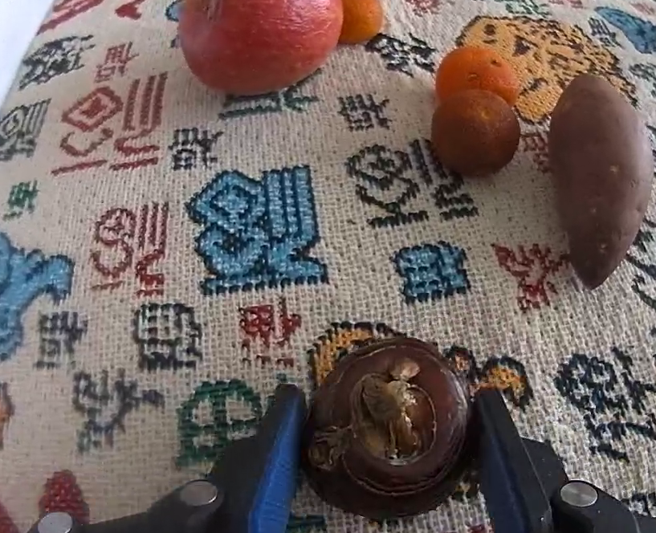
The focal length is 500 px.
Q: which one closer to camera, the coarse woven desk cloth located at [310, 239] or the spot at [302, 120]? Answer in a sentence.
A: Measured from the camera, the closer of the coarse woven desk cloth located at [310, 239] and the spot at [302, 120] is the coarse woven desk cloth located at [310, 239].
Q: Give me the range from the camera to the spot at [561, 180]. Answer in a sentence.
A: Measured from the camera, the spot at [561, 180] is 14.8 centimeters away.
Q: From this vantage point, how far off is the spot at [82, 154]? Answer in a sentence.
A: The range from the camera to the spot at [82, 154] is 18.3 centimeters.
Q: Straight-line distance, the spot at [517, 447] to the coarse woven desk cloth located at [310, 239]? Answer in a sentence.
A: The coarse woven desk cloth located at [310, 239] lies at a distance from the spot at [517, 447] of about 9.5 centimeters.
Q: Find the depth of the spot at [517, 447]. Answer in a sentence.
A: In camera coordinates, the spot at [517, 447] has a depth of 8.4 centimeters.
Q: what is distance between the spot at [561, 180] and the spot at [242, 176]
Answer in a sentence.
A: The vector from the spot at [561, 180] to the spot at [242, 176] has a length of 11.0 centimeters.
Q: So how far is the spot at [196, 87] from the spot at [82, 154]? Answer in a sentence.
A: The spot at [196, 87] and the spot at [82, 154] are 5.8 centimeters apart.
